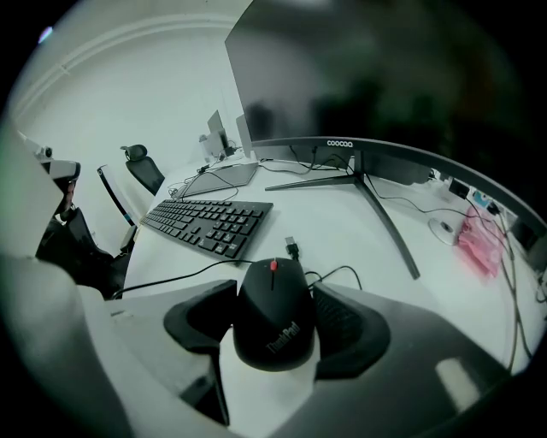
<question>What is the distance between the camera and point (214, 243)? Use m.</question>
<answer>roughly 0.178m</answer>
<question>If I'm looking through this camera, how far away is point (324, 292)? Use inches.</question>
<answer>roughly 3.4in</answer>
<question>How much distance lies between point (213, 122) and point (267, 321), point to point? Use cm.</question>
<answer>roughly 178.4cm</answer>
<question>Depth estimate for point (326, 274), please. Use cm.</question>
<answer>roughly 13.4cm</answer>
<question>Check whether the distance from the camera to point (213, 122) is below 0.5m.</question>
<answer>no</answer>
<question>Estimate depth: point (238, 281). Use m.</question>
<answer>roughly 0.148m</answer>
